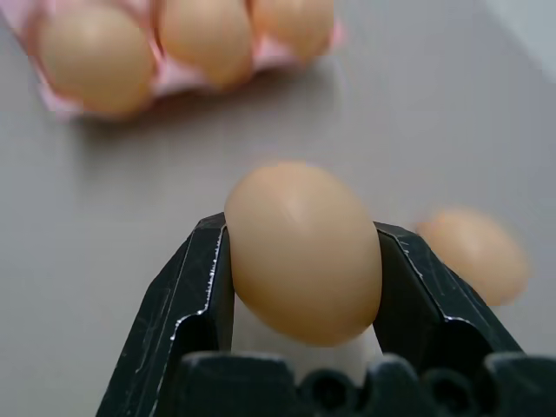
Looking at pixel x=126, y=201 and the loose egg at x=302, y=251, the camera sits closer to the loose egg at x=302, y=251.
The distance between the lens and pixel x=366, y=263 is 7.5 cm.
A straight line from pixel x=41, y=18 to the loose egg at x=302, y=251 would be 13.2 cm long.
The range from the camera to pixel x=41, y=18 is 12.5 cm.
Looking at pixel x=339, y=233 and pixel x=96, y=51, the camera sits closer to pixel x=339, y=233.
